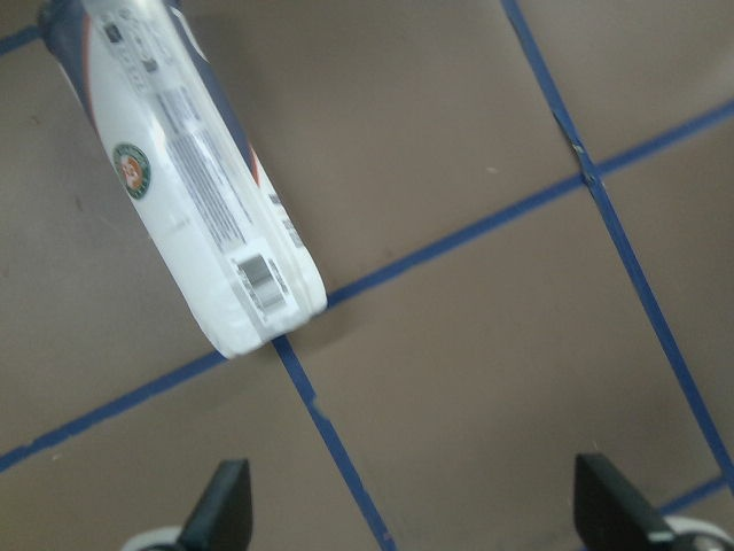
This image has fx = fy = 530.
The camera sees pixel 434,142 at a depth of 356 millimeters.
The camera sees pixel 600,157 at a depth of 364 millimeters.
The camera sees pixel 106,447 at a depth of 350 millimeters.
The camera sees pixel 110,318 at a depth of 347 millimeters.
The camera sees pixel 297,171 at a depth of 351 millimeters.
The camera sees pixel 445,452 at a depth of 364 millimeters.
